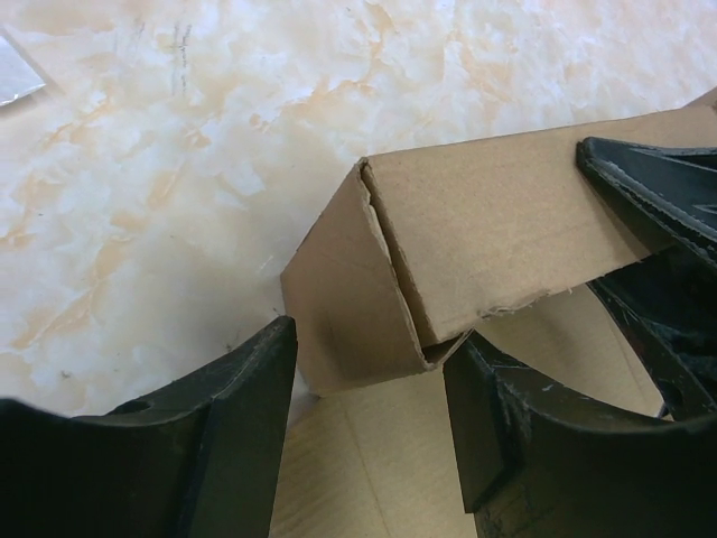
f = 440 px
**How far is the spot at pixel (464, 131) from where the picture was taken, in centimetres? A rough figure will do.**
approx. 25 centimetres

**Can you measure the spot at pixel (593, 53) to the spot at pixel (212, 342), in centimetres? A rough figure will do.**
approx. 34 centimetres

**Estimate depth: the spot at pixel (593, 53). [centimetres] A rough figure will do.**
approx. 33 centimetres

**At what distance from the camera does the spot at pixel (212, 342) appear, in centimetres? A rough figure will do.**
approx. 17 centimetres

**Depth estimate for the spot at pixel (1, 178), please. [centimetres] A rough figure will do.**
approx. 15 centimetres

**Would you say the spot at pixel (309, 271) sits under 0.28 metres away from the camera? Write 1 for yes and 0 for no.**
1

